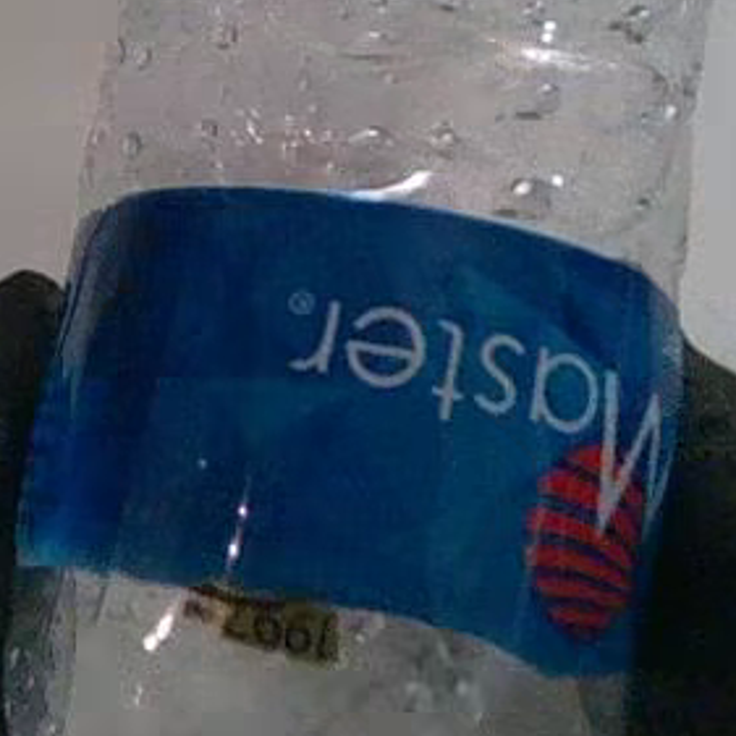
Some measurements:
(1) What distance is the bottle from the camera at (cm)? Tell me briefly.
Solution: In camera coordinates, the bottle has a depth of 6.5 cm.
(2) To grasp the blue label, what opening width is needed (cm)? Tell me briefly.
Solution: The real width of the blue label is roughly 2.5 cm.
